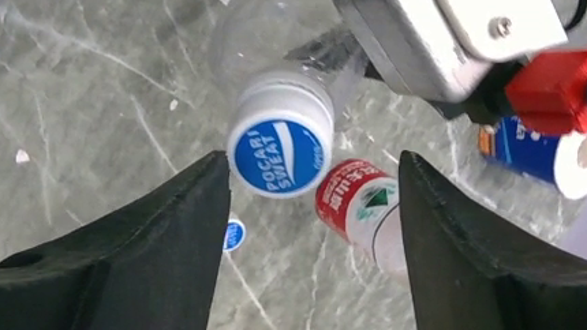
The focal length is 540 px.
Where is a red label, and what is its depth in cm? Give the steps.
Pixel: (350, 175)
Opposite edges: (327, 223), (365, 162)
Size in pixels = √((365 - 327)² + (223 - 162)²) = 72 px
True size ≈ 5.7 cm
Depth = focal length × true size / size in pixels = 540 × 5.7 / 72 = 42.8 cm
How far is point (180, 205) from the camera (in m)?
0.102
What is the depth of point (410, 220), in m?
0.120
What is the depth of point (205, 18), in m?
0.403
